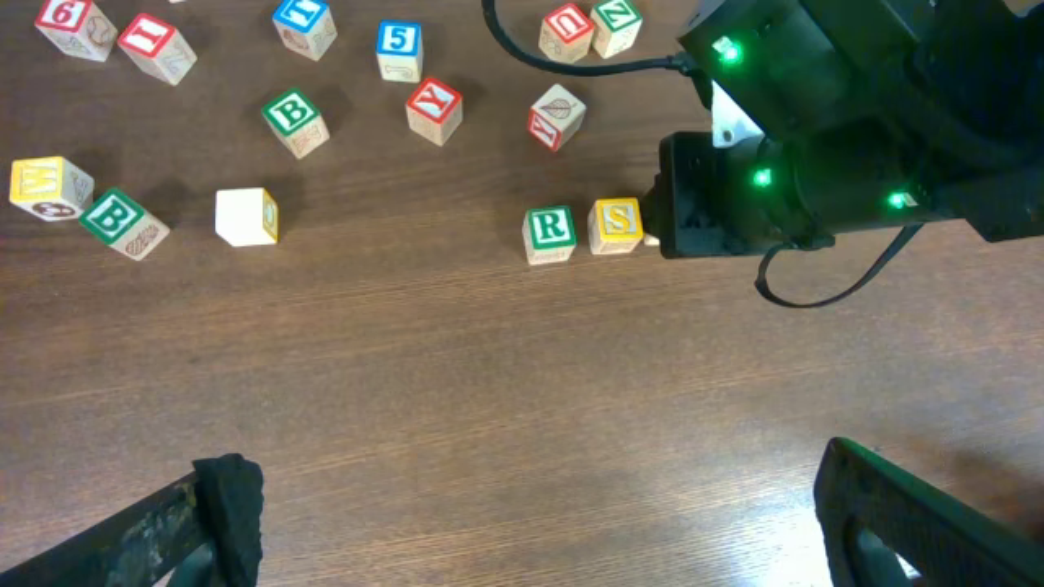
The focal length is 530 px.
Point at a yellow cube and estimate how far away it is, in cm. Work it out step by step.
Position in the image: (614, 219)
Endpoints: (613, 199), (617, 252)
Apparent span = sqrt((617 - 613)^2 + (252 - 199)^2) = 53 px
Physical span ≈ 3.7 cm
Distance = focal length * physical span / apparent span = 530 * 3.7 / 53 = 37.0 cm
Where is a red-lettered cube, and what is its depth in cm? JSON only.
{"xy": [154, 46], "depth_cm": 36.8}
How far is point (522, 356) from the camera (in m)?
0.365
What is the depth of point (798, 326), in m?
0.389
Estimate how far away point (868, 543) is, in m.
0.080
